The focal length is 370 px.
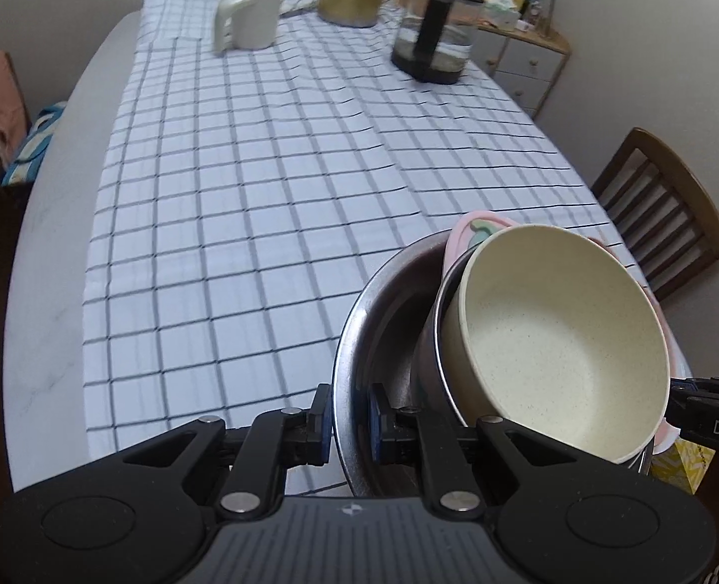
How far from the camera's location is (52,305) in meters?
0.266

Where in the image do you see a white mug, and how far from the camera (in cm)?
(249,19), 49.3 cm

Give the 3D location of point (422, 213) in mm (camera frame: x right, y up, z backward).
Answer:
(69, 86, -402)

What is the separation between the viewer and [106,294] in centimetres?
28.5

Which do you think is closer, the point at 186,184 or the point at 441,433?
the point at 441,433

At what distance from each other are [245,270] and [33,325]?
0.731 feet

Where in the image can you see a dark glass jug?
(434, 38)

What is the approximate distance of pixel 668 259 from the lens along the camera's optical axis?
827 mm

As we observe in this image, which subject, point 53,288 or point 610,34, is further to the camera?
point 610,34

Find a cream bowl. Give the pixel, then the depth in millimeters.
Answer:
(560, 339), 164 millimeters

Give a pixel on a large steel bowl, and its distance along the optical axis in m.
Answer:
(379,308), 0.162 m

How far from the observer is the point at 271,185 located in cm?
38.5

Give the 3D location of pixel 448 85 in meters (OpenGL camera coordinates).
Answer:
(0.162, 0.374, -0.591)

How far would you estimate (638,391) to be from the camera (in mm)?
129

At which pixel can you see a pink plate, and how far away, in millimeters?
(465, 229), 174 millimeters

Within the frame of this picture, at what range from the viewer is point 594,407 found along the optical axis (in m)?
0.144

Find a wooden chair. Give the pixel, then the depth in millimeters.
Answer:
(665, 209), 829 millimeters

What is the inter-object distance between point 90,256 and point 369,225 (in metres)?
0.288

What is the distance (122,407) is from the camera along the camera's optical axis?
24.3 centimetres

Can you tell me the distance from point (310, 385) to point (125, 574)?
0.255 metres

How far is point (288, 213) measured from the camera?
368mm

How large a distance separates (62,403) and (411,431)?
0.296 meters

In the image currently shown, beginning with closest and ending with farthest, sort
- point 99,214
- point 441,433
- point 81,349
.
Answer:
point 441,433 → point 81,349 → point 99,214
